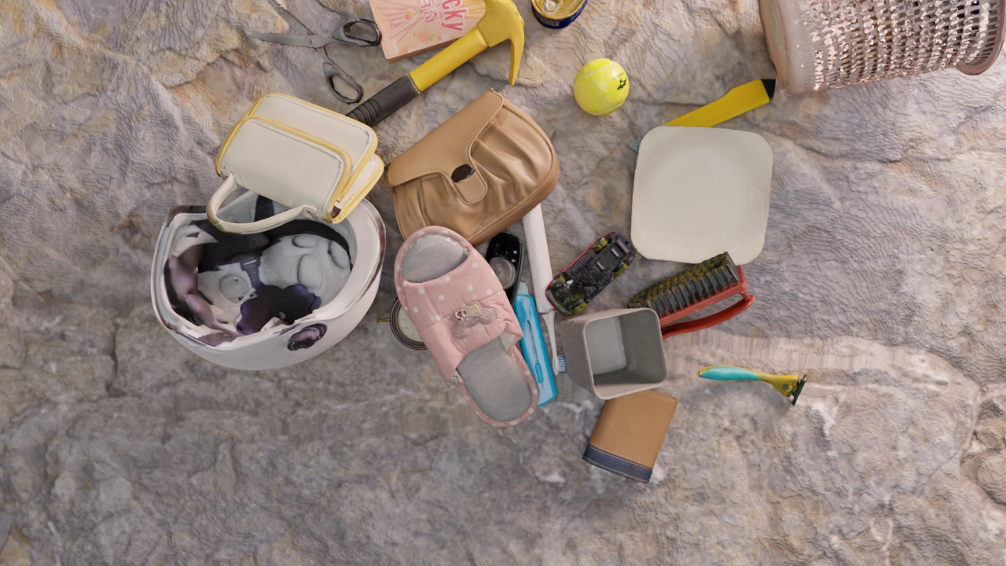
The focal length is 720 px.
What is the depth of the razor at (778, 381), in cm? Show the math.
Edge pixels: (698, 373), (803, 387)
True size parallel to the image plane ≈ 13.1 cm
Size in pixels = sqrt((803 - 698)^2 + (387 - 373)^2) = 106 px
Distance = focal length * true size / size in pixels = 720 * 13.1 / 106 = 89.0 cm
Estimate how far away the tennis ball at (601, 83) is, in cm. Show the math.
Edge pixels: (601, 58), (601, 115)
True size parallel to the image plane ≈ 6.9 cm
Size in pixels = 115 - 58 = 57 px
Distance = focal length * true size / size in pixels = 720 * 6.9 / 57 = 87.2 cm
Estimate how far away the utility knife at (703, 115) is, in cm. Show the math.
Edge pixels: (630, 147), (775, 85)
True size parallel to the image plane ≈ 19.2 cm
Size in pixels = sqrt((775 - 630)^2 + (147 - 85)^2) = 158 px
Distance = focal length * true size / size in pixels = 720 * 19.2 / 158 = 87.5 cm
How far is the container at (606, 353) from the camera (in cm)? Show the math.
Edge pixels: (566, 363), (663, 342)
True size parallel to the image plane ≈ 11.6 cm
Size in pixels = sqrt((663 - 566)^2 + (363 - 342)^2) = 99 px
Distance = focal length * true size / size in pixels = 720 * 11.6 / 99 = 84.4 cm
